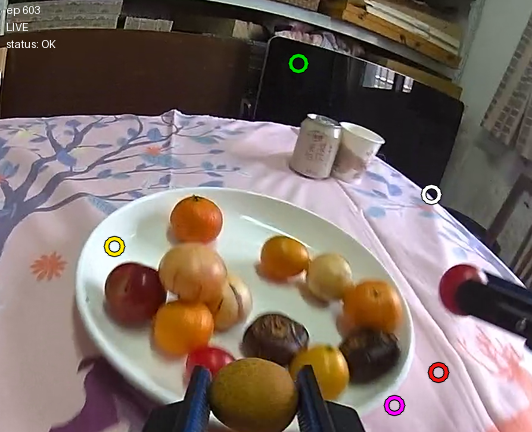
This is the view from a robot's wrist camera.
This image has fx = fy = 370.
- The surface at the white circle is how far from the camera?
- 1629 mm.
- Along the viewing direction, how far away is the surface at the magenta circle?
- I'd estimate 229 mm.
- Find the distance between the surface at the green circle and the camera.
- It's 1186 mm away.
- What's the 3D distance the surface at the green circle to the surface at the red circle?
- Straight line: 1134 mm.
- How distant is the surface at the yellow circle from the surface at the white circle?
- I get 1639 mm.
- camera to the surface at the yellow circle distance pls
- I'd say 267 mm.
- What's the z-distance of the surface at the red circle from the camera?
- 264 mm from the camera.
